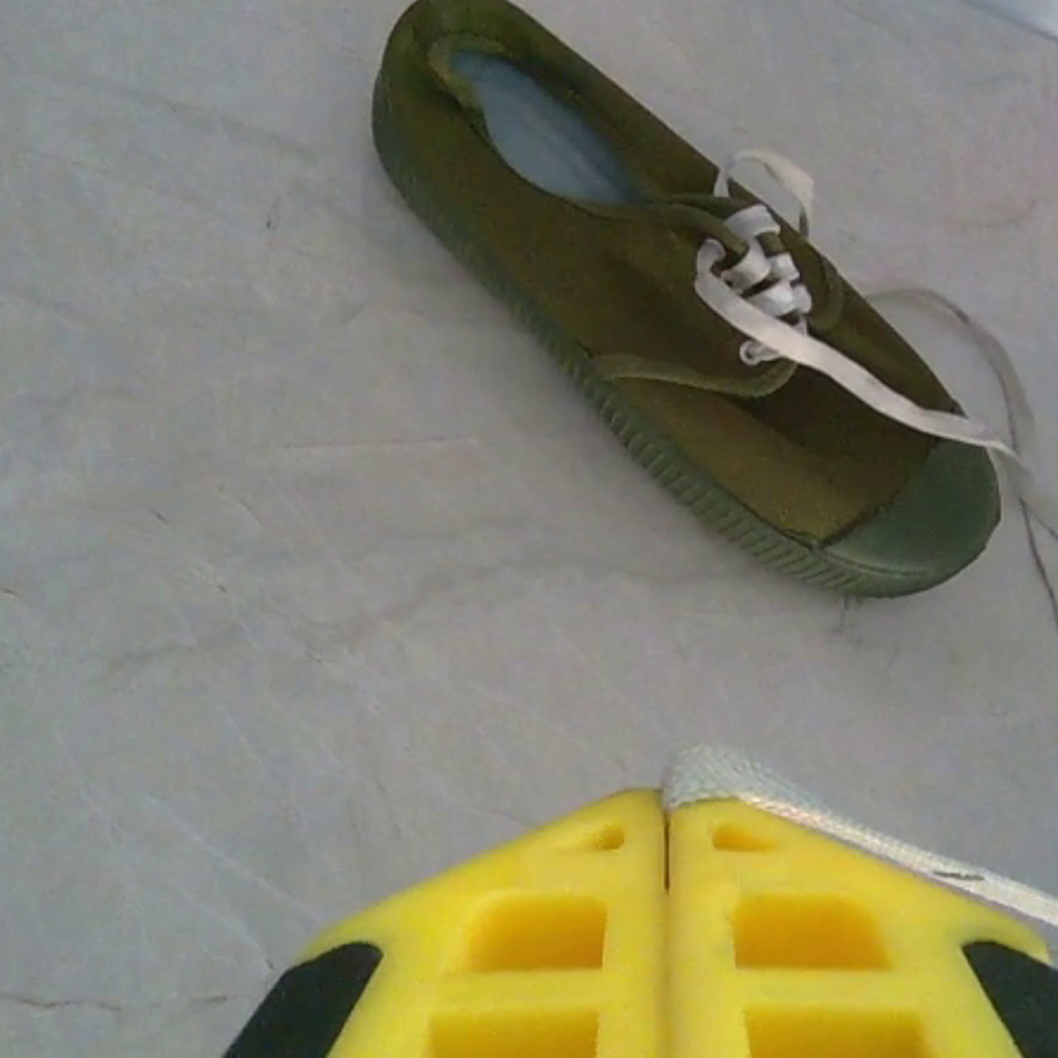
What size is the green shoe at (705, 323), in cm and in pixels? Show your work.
Actual span: about 25.3 cm
Edges: (417, 2), (938, 583)
Span in pixels = sqrt((938 - 417)^2 + (583 - 2)^2) = 780 px
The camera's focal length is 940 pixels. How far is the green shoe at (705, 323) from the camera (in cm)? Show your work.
Distance = focal length * actual span / span in pixels = 940 * 25.3 / 780 = 30.5 cm
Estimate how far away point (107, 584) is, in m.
0.256
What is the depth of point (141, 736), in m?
0.246
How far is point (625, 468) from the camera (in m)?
0.323
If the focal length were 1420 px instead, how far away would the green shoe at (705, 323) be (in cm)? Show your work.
Distance = focal length * actual span / span in pixels = 1420 * 25.3 / 780 = 46.1 cm
